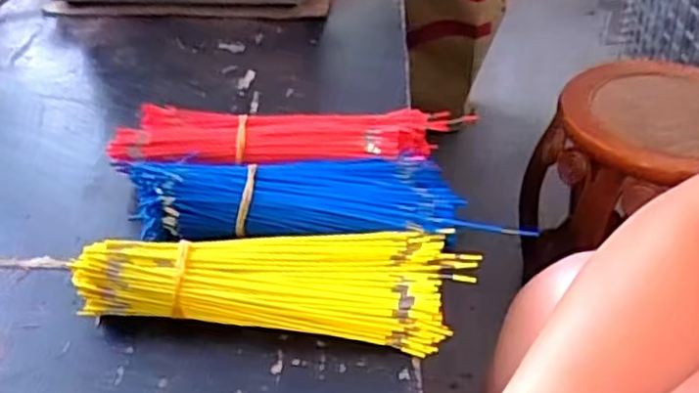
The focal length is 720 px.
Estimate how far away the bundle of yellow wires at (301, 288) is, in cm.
49.4
